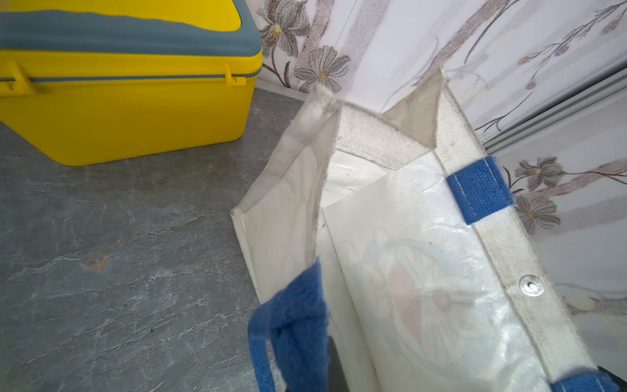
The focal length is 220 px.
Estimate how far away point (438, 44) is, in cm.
39.7
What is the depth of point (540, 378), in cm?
16.3
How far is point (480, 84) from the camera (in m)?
0.493
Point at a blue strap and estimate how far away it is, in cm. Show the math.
Location: (482, 193)
Edges: (468, 166), (491, 213)
Size in pixels = √((491 − 468)² + (213 − 166)²) = 52 px
Real size ≈ 3.7 cm
Distance from the camera = focal length × real size / size in pixels = 220 × 3.7 / 52 = 15.7 cm
